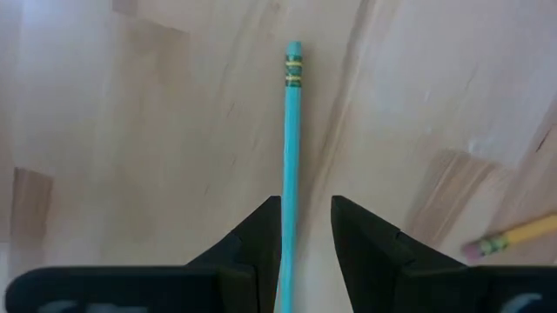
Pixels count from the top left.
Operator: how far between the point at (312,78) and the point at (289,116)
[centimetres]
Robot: roughly 2.2 cm
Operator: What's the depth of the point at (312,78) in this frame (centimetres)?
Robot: roughly 13.9 cm
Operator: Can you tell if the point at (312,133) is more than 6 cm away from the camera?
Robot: yes
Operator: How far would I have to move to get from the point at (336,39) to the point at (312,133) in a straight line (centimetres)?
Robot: roughly 4.7 cm
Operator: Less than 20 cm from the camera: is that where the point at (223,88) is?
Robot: yes
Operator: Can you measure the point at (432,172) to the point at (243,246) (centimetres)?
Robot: roughly 12.0 cm
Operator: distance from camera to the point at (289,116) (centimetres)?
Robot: roughly 13.9 cm
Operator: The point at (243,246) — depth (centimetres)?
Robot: roughly 6.6 cm
